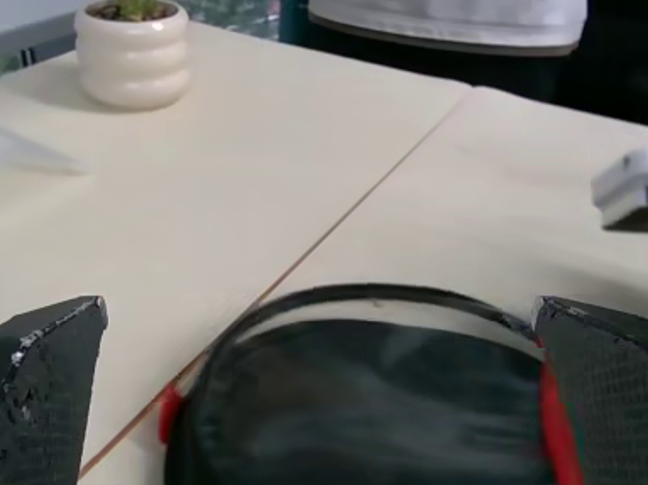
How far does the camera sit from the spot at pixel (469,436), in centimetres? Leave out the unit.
27.9

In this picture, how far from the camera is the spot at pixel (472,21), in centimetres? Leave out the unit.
88.7

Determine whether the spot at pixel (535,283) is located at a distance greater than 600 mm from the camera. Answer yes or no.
no

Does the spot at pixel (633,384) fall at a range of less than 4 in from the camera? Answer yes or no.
yes

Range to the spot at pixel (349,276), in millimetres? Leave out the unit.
394

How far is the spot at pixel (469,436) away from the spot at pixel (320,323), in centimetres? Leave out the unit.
9.0

